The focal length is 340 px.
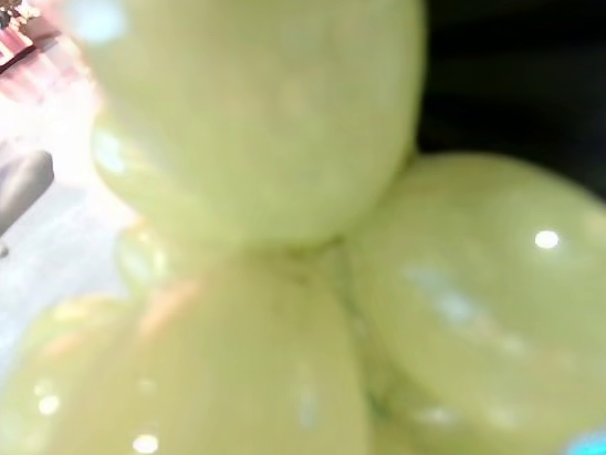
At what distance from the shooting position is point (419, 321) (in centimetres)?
6.1

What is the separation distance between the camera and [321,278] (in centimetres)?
6.6

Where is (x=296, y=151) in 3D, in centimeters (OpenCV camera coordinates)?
(-0.1, -1.3, 5.8)

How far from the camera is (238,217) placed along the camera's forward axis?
0.065 metres

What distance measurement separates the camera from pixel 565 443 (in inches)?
2.32

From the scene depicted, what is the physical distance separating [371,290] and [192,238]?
0.121 ft

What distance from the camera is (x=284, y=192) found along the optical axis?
0.061m

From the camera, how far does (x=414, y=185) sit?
2.53 inches

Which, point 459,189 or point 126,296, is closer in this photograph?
point 459,189

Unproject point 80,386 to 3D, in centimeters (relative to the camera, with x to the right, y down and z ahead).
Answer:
(-5.5, 3.9, 8.5)

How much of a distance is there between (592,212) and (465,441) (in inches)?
1.77

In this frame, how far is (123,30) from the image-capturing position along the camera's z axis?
5.3 cm

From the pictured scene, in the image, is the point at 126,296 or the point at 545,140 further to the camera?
the point at 126,296

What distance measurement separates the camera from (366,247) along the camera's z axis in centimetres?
6.5

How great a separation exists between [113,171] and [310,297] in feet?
0.151

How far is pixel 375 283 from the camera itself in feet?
0.209

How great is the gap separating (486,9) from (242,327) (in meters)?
0.061

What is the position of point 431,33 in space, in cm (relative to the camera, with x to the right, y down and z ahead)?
(2.5, -3.7, 6.8)

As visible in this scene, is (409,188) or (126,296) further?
(126,296)
